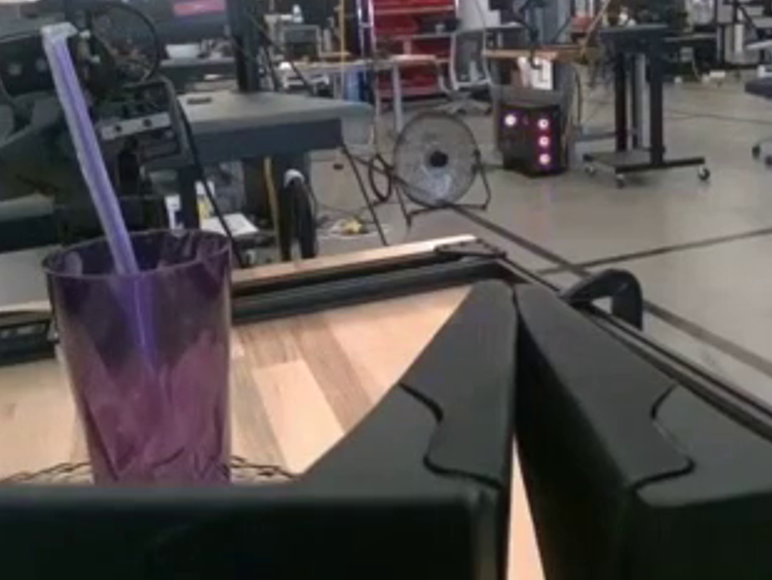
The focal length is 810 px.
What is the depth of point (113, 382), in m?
0.368
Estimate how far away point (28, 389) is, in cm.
63.8
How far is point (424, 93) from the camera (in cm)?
584.2
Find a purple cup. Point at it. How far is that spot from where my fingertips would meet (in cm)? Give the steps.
Where the fingertips would meet: at (515, 314), depth ≈ 10.9 cm
Purple cup: at (143, 322), depth ≈ 36.3 cm
Forward = object depth - fingertip depth = 36.3 - 10.9 = 25.4 cm
Right of the fingertips ≈ -14.3 cm
Down from the fingertips ≈ 4.7 cm
Total distance = √(forward² + right² + down²) = √(25.4² + (-14.3)² + 4.7²) = 29.5 cm
